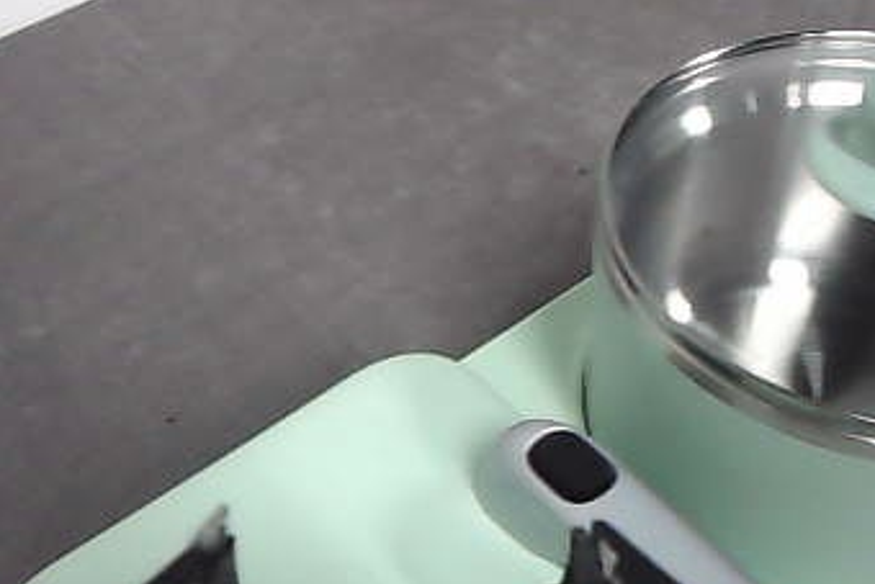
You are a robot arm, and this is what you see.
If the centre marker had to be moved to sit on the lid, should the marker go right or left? Right
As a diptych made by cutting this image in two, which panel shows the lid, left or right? Right
